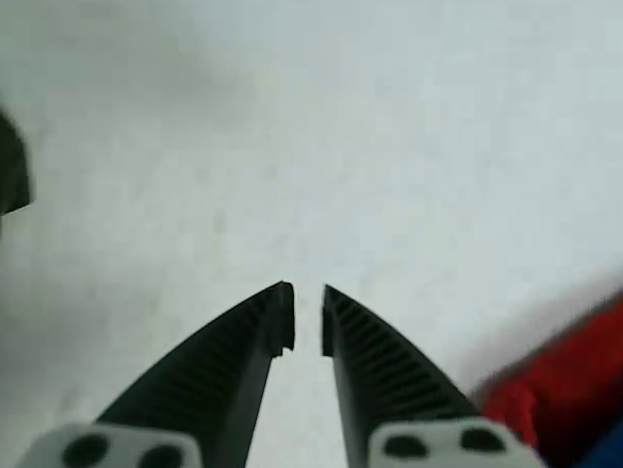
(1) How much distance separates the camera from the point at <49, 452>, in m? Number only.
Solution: 0.071
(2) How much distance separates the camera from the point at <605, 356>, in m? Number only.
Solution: 0.209
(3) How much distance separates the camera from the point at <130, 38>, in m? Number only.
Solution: 0.192
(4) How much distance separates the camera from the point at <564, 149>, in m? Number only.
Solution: 0.212
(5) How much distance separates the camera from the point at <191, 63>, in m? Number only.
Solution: 0.195
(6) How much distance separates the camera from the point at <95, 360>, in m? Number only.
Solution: 0.217
